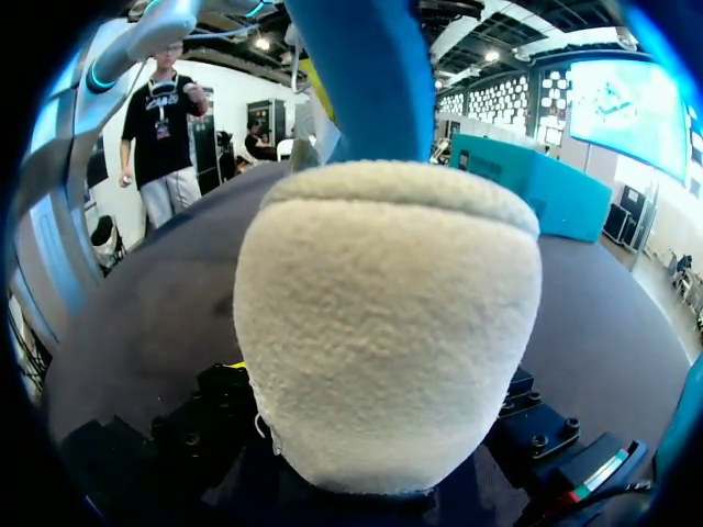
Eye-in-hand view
1. depth of the point at x=214, y=120
208.7 centimetres
2. How far is the point at x=521, y=343 from me, looking through this camera?
4.2 centimetres
3. Give me the range from the camera to the point at x=271, y=411.
4.6 centimetres
4. Depth of the point at x=176, y=287 from the viewer?
17.9 centimetres
5. hey which is further back, the point at x=247, y=325 or the point at x=537, y=137
the point at x=537, y=137
6. So how far away from us is the point at x=483, y=451 in this picture?
8.4 centimetres
